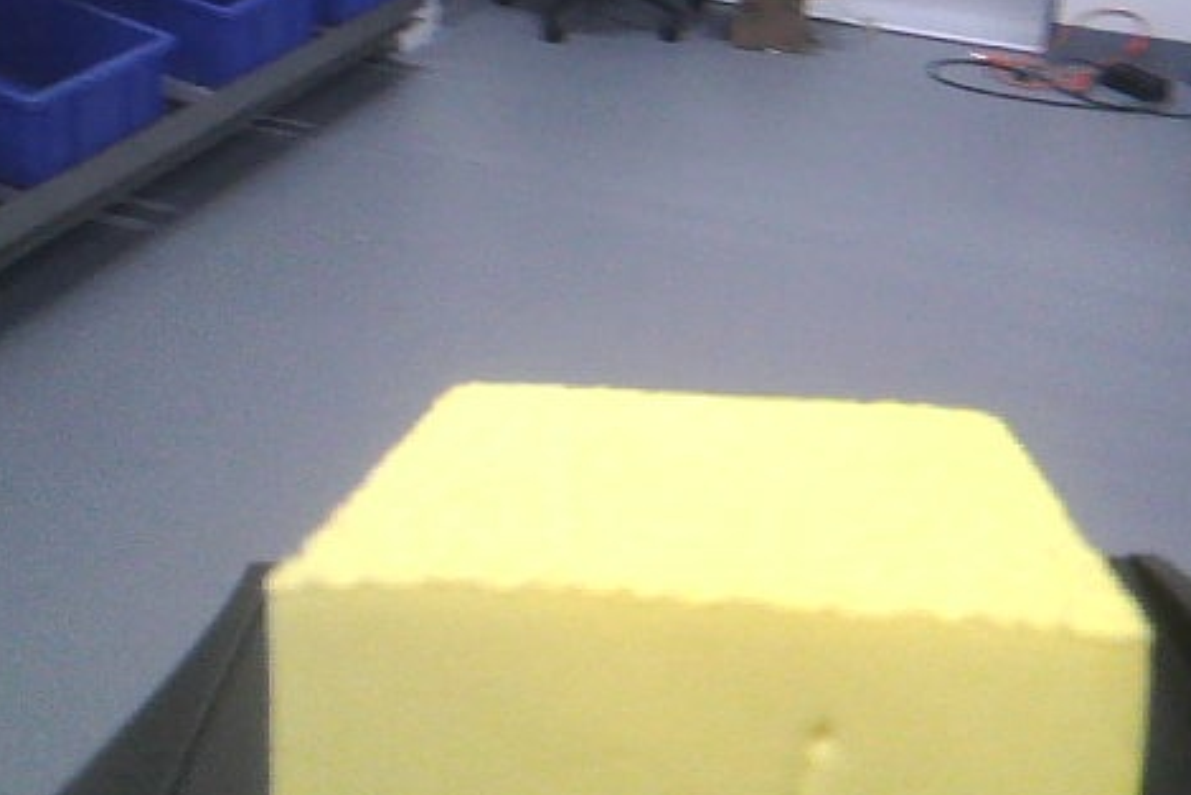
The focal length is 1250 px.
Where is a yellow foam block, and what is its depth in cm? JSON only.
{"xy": [704, 679], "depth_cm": 7.7}
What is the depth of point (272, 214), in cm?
246.2
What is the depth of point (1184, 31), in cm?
348.1
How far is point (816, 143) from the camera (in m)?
2.958
